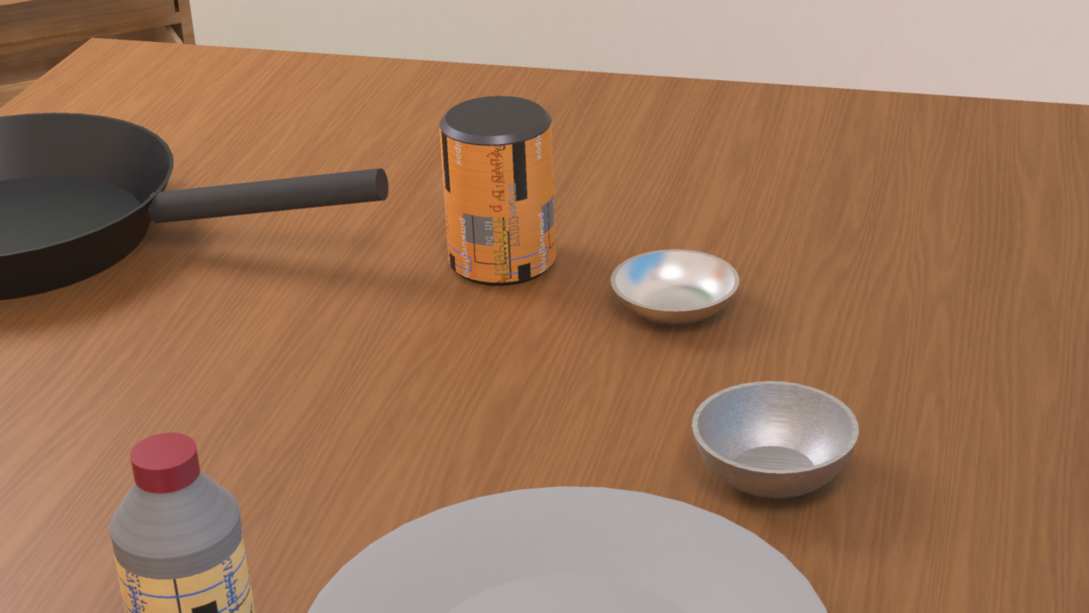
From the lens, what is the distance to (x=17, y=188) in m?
1.331

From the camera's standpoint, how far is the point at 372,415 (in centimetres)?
104.9

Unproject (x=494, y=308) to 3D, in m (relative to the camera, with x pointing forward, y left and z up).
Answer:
(1.156, 0.033, -0.001)

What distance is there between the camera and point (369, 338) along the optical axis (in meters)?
1.128

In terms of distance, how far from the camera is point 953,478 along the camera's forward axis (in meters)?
0.974

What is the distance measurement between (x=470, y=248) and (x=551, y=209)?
60 millimetres

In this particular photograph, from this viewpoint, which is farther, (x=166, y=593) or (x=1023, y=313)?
(x=1023, y=313)

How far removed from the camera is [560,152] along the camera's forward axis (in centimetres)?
136.4

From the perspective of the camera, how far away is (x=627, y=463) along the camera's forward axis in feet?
3.271

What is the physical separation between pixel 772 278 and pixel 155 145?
46.8cm

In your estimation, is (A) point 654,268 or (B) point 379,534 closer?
(B) point 379,534

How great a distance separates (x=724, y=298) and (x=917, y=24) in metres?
2.439

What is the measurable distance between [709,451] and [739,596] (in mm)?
98

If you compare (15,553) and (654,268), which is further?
(654,268)

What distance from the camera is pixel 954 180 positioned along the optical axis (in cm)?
129.8

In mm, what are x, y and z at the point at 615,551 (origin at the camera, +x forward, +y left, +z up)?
(913, -37, -127)

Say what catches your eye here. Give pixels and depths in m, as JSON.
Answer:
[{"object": "bowl", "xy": [674, 285], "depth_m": 1.164}]

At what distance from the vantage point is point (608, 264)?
120.3 cm
